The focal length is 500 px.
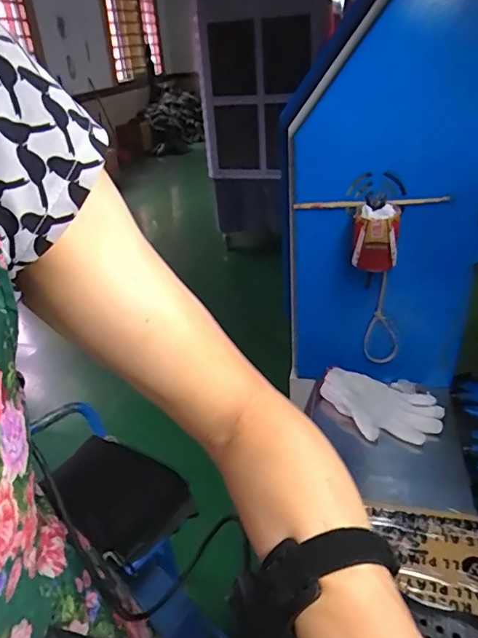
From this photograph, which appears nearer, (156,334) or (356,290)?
(156,334)

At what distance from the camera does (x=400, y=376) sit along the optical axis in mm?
881

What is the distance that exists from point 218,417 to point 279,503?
63mm

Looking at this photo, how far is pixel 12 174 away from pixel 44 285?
56mm

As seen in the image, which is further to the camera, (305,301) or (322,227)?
(305,301)

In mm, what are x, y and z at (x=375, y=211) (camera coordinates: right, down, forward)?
(197, -155, 721)

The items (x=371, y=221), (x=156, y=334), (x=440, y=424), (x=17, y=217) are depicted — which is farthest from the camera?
(x=440, y=424)

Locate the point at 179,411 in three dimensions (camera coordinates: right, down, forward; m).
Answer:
(-0.038, 0.058, 0.314)

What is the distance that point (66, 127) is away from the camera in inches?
8.62

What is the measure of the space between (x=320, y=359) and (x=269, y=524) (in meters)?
0.66

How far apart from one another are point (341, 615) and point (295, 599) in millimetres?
25

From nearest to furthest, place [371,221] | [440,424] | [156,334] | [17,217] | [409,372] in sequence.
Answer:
1. [17,217]
2. [156,334]
3. [371,221]
4. [440,424]
5. [409,372]

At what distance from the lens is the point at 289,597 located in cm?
25.8

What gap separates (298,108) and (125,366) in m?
0.77

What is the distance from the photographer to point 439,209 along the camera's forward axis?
733 mm

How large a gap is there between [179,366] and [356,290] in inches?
24.03

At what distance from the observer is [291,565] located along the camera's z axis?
0.878ft

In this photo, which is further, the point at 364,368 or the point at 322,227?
the point at 364,368

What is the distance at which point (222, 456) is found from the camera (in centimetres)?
34.0

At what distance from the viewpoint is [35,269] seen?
0.23 m

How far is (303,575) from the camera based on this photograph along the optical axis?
261 mm

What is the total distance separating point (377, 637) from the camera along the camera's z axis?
23.3cm

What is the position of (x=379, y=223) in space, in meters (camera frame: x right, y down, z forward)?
(0.199, -0.135, 0.708)
